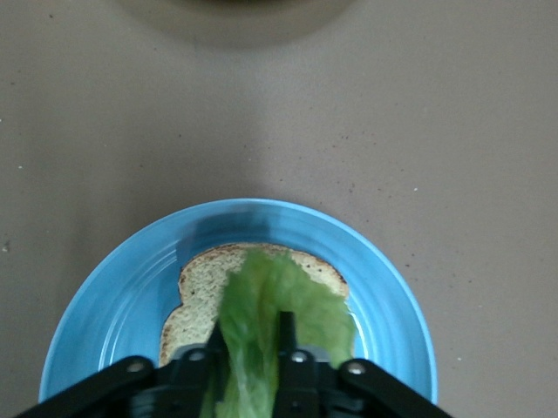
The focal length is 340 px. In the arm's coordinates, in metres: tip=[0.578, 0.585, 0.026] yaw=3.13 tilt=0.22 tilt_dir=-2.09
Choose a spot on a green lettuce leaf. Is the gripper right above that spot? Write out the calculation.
Green lettuce leaf: at (279, 297)
Where the gripper would land: (258, 333)
Gap right in the image ≈ 0.009 m
Gap up in the image ≈ 0.019 m
Image right, in the arm's axes = (cos(yaw), sin(yaw)) = (cos(3.13), sin(3.13)) = (-1.000, 0.012)
Image up, in the arm's axes = (-sin(yaw), cos(yaw)) = (-0.012, -1.000)
Move = gap right × image right + gap up × image up = 0.009 × (-1.000, 0.012) + 0.019 × (-0.012, -1.000) = (-0.009, -0.019) m
New position = tip + move = (0.578, 0.585) + (-0.009, -0.019) = (0.569, 0.566) m
Distance to move = √((-0.009)² + (-0.019)²) = 0.021 m
Lined up (within 0.02 m)? 0.021 ≥ 0.02, so no
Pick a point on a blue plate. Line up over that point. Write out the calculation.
Blue plate: at (114, 297)
Where the gripper would land: (258, 333)
Gap right in the image ≈ -0.072 m
Gap up in the image ≈ 0.017 m
Image right, in the arm's axes = (cos(yaw), sin(yaw)) = (cos(3.13), sin(3.13)) = (-1.000, 0.012)
Image up, in the arm's axes = (-sin(yaw), cos(yaw)) = (-0.012, -1.000)
Move = gap right × image right + gap up × image up = -0.072 × (-1.000, 0.012) + 0.017 × (-0.012, -1.000) = (0.072, -0.018) m
New position = tip + move = (0.578, 0.585) + (0.072, -0.018) = (0.650, 0.567) m
Distance to move = √(0.072² + (-0.018)²) = 0.074 m
Lined up already (within 0.02 m)? 0.074 ≥ 0.02, so no
